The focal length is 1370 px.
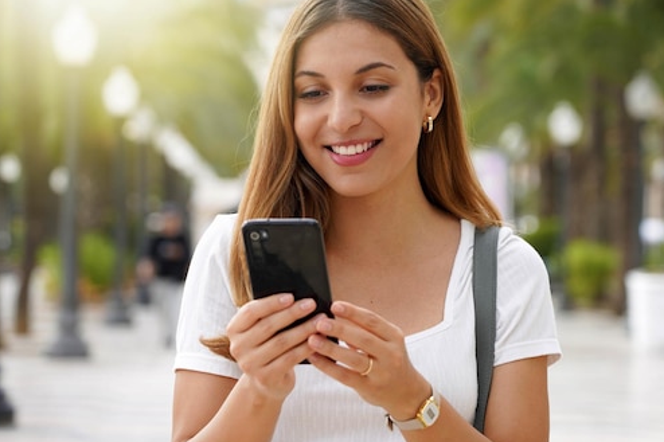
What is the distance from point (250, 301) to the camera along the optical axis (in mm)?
2071

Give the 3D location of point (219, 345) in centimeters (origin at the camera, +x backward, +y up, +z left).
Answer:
(-216, -20, 18)

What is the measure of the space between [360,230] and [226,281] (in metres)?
0.27

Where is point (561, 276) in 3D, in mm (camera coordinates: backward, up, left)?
(-27107, -1092, -4541)

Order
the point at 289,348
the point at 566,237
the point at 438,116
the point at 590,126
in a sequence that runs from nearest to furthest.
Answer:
the point at 289,348, the point at 438,116, the point at 590,126, the point at 566,237

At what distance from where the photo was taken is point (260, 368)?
2001 millimetres

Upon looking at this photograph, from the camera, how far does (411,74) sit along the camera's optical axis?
7.49 feet

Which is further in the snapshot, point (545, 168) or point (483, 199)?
point (545, 168)

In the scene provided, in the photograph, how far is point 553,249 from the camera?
31005mm

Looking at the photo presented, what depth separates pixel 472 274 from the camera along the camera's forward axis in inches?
90.3

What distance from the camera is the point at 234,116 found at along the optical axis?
3110 cm

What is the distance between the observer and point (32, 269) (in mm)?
17852

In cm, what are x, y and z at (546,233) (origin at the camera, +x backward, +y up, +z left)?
(-3080, -27, -483)

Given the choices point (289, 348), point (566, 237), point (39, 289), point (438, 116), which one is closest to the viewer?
point (289, 348)

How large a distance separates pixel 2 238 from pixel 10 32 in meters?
34.8

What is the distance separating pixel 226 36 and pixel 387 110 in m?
28.3

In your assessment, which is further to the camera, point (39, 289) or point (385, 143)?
point (39, 289)

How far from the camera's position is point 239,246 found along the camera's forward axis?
2217 mm

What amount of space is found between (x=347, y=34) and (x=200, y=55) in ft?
87.6

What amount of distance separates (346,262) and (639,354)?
46.9ft

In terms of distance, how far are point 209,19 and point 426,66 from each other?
26.6 metres

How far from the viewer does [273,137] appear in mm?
2323
